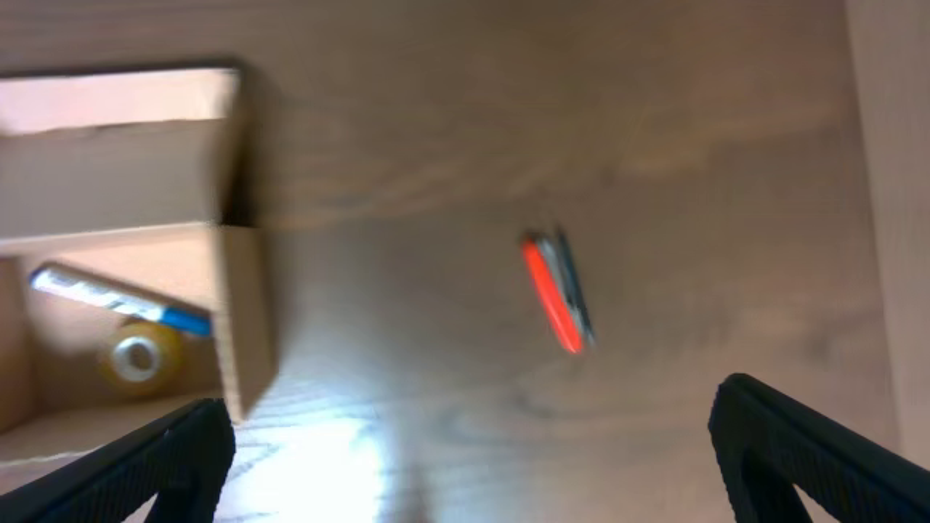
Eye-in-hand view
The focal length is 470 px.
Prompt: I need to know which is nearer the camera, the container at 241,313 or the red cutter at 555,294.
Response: container

